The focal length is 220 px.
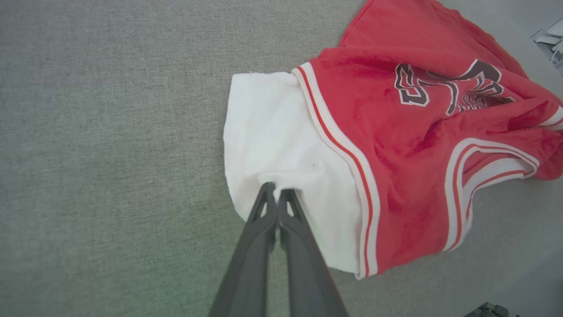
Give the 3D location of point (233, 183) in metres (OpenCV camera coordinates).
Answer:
(-0.029, 0.020, 0.135)

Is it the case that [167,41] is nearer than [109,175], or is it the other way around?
[109,175]

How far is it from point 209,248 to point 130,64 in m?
0.138

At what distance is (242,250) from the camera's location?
6.3cm

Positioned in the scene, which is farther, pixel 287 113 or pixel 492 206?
pixel 492 206

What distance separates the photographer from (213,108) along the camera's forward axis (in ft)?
0.504

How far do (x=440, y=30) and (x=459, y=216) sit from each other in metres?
0.239

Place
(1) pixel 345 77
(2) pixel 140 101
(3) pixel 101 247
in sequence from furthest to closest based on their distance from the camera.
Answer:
(1) pixel 345 77 > (2) pixel 140 101 > (3) pixel 101 247

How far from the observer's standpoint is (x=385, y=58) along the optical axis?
0.188m

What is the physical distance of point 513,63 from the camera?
275 millimetres

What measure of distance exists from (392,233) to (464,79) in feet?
0.590

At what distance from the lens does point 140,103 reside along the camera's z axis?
0.472 feet

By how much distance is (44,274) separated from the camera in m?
0.106

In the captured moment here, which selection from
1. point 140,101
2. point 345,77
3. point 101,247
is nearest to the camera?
point 101,247

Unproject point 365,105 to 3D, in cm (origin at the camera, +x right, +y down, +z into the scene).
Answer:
(7.0, -3.8, 17.7)

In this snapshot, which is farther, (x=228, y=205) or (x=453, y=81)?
(x=453, y=81)

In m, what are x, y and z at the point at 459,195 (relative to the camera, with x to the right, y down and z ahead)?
(0.140, 0.034, 0.165)

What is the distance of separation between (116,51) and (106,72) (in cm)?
2.0

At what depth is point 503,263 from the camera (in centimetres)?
18.1

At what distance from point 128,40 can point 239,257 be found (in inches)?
7.16

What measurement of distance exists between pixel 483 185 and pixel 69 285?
1.006 ft

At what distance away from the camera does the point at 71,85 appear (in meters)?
0.138

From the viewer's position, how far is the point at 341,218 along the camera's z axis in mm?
142
